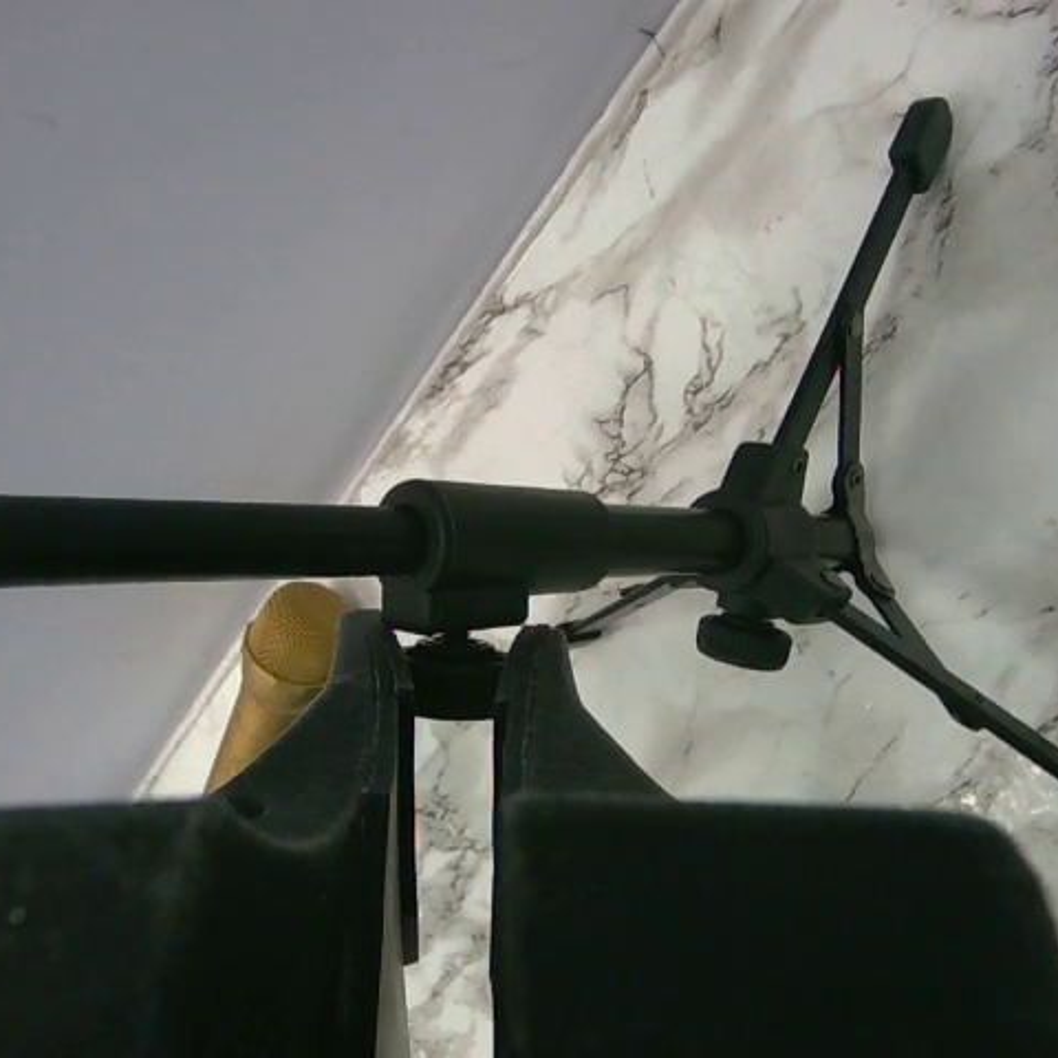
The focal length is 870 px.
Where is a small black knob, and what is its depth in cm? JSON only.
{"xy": [455, 682], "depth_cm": 11.4}
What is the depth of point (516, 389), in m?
0.339
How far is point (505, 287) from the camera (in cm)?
34.4
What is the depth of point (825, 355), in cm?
20.6
